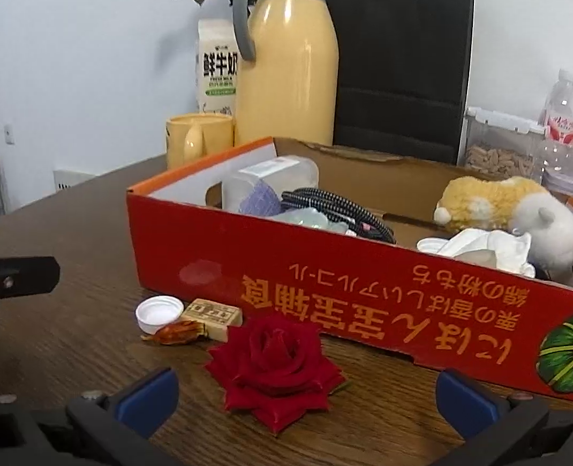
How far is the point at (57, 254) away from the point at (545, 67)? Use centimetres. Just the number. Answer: 71.1
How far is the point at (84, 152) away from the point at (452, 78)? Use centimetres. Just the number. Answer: 103.8
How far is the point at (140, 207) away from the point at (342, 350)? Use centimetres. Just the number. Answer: 14.9
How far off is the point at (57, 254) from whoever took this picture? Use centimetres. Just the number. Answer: 31.8
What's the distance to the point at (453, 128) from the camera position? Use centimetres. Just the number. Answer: 51.9
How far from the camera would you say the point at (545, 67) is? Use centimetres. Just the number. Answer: 50.6
